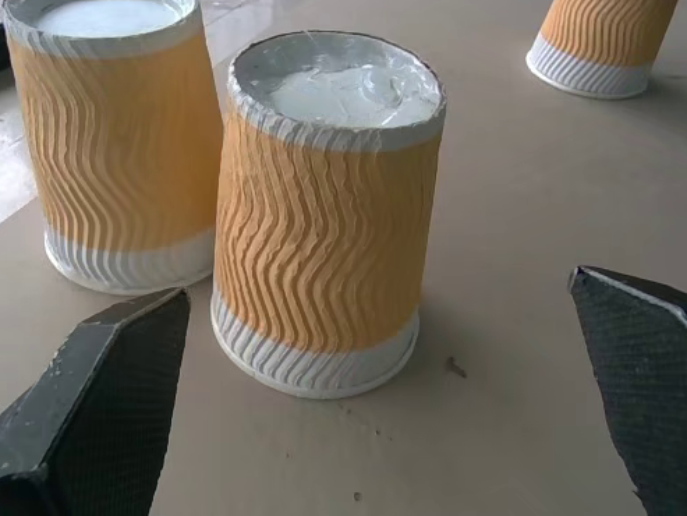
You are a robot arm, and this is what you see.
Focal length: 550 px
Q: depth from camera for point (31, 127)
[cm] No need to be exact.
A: 15 cm
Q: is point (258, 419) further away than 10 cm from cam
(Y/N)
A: Y
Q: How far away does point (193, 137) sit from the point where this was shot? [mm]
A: 162 mm
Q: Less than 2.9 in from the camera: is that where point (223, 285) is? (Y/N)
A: N
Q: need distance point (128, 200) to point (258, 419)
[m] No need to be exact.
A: 0.08 m
